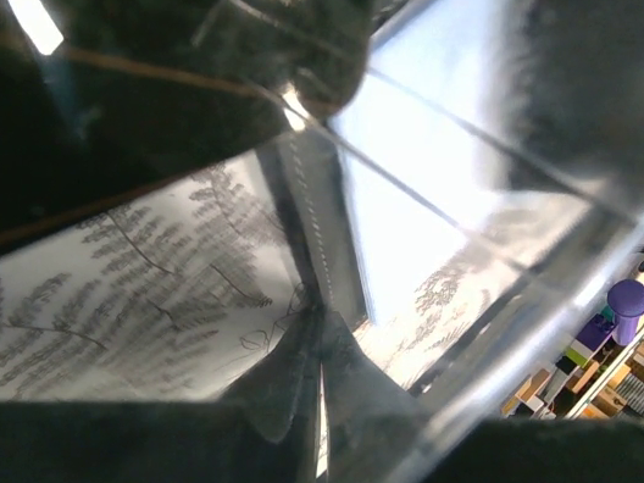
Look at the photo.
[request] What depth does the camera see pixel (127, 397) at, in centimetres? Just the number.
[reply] 11.4
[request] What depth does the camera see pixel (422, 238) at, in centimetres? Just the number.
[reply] 15.8
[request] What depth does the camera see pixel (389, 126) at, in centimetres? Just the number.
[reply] 11.1
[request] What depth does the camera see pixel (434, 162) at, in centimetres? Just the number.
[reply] 13.2
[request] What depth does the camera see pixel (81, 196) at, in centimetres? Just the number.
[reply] 7.8
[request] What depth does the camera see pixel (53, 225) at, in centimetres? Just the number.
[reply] 7.7
